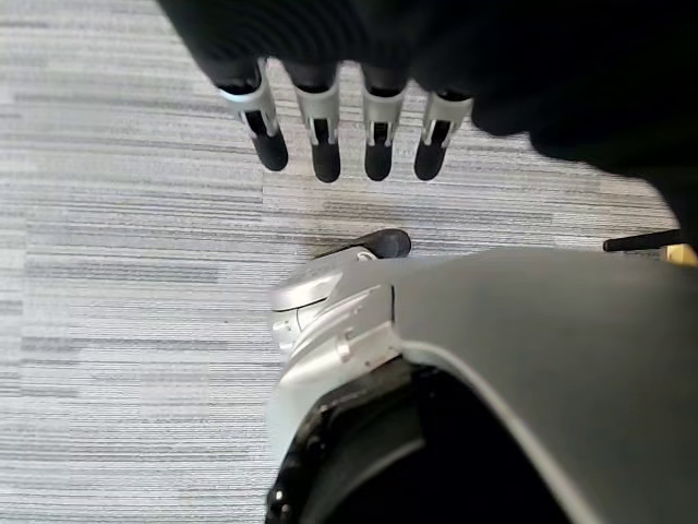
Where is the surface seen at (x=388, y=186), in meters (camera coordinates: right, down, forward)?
(0.059, -0.176, 0.627)

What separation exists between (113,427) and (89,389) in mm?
75

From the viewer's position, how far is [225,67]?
0.084 metres

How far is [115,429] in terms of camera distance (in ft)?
1.886

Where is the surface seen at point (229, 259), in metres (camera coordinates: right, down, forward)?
(-0.221, -0.039, 0.594)

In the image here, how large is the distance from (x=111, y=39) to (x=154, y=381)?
0.581 meters

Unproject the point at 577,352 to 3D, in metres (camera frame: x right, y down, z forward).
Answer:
(0.053, 0.017, 0.082)

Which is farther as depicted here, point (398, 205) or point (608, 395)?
point (398, 205)

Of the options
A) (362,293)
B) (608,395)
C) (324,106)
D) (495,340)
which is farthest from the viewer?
(362,293)

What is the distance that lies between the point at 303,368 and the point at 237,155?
0.551 m

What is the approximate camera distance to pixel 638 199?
2.257 ft

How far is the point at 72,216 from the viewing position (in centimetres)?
56.5

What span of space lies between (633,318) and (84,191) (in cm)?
72.7

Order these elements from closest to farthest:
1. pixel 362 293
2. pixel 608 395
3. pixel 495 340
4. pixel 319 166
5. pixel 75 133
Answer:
pixel 608 395 < pixel 495 340 < pixel 319 166 < pixel 362 293 < pixel 75 133

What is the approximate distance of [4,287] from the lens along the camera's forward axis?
55.4 centimetres

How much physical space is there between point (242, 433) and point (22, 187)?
547mm

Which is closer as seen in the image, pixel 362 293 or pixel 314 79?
pixel 314 79

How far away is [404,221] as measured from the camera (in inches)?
24.80

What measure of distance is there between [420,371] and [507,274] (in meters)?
0.048

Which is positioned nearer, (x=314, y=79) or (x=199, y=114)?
(x=314, y=79)

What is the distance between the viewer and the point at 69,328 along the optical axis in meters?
0.566

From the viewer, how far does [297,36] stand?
69 millimetres

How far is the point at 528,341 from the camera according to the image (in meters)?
0.090
